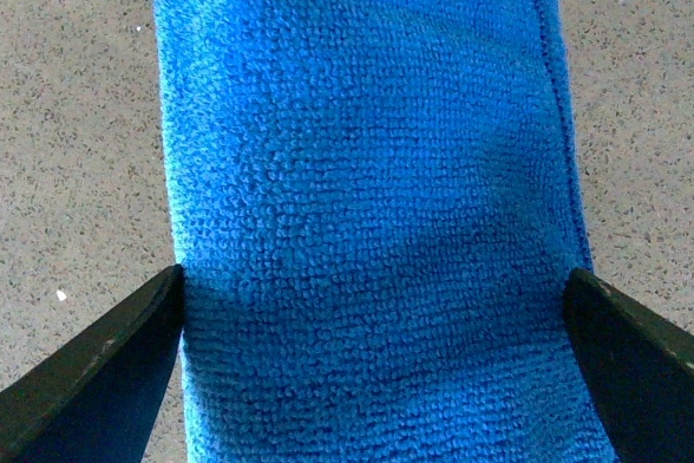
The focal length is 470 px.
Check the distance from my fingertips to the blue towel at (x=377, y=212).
roughly 19 millimetres
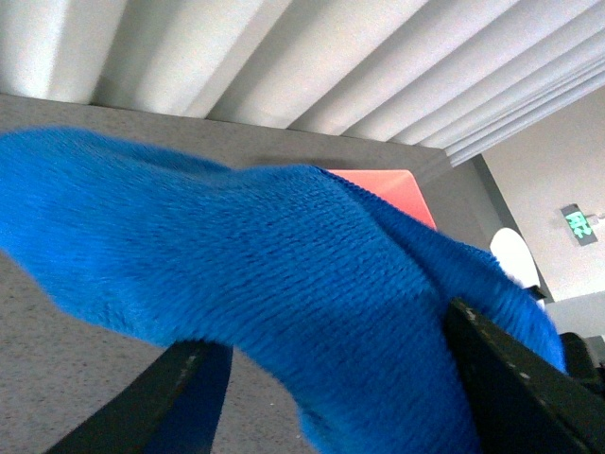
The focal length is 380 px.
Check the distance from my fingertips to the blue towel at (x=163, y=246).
roughly 47 millimetres
